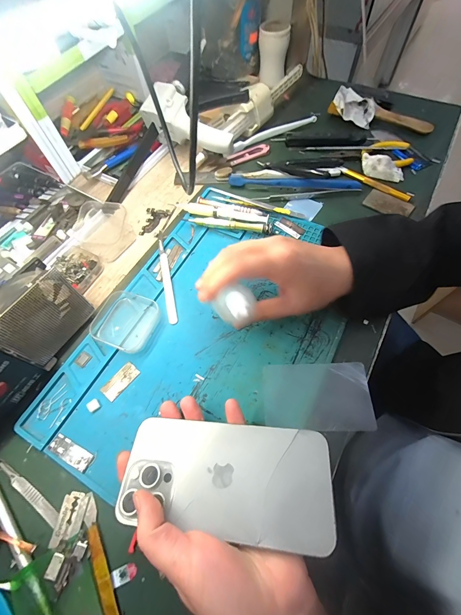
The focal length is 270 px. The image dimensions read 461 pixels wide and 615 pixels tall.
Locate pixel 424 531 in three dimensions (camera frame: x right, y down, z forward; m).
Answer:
(0.174, 0.202, 0.248)

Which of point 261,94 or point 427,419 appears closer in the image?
point 427,419

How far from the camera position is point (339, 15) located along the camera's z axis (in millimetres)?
877

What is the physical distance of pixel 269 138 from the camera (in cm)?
45.5

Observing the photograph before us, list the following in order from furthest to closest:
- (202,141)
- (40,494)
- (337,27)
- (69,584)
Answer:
(337,27)
(202,141)
(40,494)
(69,584)

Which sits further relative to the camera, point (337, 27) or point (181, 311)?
point (337, 27)

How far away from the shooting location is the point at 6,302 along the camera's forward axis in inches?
9.33

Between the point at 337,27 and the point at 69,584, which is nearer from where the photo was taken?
the point at 69,584

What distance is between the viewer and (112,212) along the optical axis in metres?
0.385

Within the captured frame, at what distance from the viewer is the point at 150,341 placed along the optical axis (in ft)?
0.995

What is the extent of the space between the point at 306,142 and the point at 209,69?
0.263m

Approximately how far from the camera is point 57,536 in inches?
8.92

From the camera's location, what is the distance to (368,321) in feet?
0.993

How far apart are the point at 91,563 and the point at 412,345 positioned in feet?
1.859

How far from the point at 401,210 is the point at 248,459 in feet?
1.208

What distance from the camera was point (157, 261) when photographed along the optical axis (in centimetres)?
35.0

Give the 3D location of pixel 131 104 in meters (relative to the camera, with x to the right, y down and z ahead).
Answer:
(-0.180, -0.370, 0.500)

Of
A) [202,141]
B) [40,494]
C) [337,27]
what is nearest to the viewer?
[40,494]

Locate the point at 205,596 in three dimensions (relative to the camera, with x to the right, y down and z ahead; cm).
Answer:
(-1.4, 16.4, 15.6)

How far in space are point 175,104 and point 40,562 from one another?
0.542 metres

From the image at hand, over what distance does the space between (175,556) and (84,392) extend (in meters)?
0.174

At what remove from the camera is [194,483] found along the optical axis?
0.681 feet

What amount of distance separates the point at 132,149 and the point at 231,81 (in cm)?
24.6
